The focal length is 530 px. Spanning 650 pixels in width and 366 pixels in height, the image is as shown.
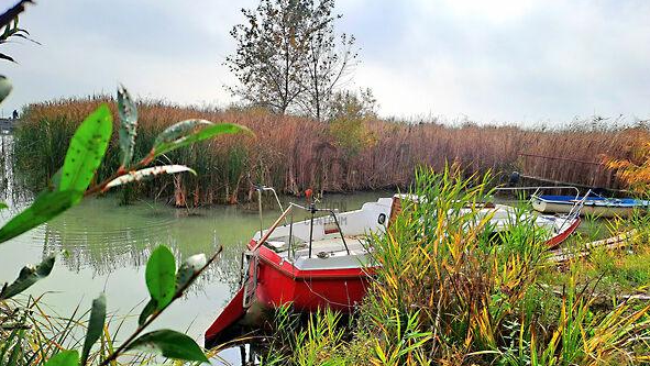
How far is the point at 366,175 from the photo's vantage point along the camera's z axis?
13124 millimetres

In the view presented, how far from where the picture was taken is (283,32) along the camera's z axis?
18.7m

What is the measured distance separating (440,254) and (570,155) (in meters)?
11.7

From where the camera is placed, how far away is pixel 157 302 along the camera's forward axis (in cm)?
42

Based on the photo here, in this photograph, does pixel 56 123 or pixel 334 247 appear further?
pixel 56 123

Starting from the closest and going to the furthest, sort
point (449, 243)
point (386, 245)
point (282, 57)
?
1. point (449, 243)
2. point (386, 245)
3. point (282, 57)

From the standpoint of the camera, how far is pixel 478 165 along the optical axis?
14442 millimetres

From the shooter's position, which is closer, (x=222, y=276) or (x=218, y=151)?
(x=222, y=276)

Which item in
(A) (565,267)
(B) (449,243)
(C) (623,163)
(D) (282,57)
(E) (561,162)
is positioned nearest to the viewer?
(B) (449,243)

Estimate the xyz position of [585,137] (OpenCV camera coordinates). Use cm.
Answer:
(677, -117, 1381)

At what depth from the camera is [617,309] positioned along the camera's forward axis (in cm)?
242

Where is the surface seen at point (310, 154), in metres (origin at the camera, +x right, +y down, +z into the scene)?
(-0.32, -0.64, 11.83)

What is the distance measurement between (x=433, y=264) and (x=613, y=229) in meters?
4.49

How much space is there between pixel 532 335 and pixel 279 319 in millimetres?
2806

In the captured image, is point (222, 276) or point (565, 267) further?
point (222, 276)

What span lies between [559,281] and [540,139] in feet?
41.6

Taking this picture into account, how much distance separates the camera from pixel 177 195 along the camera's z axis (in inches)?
375

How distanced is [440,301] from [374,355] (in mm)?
486

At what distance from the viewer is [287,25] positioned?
18.6m

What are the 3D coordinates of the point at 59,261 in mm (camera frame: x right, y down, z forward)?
(-3043, 896, 6108)

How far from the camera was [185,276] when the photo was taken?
430mm

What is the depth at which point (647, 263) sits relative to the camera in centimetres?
405

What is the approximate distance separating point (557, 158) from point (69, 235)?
430 inches
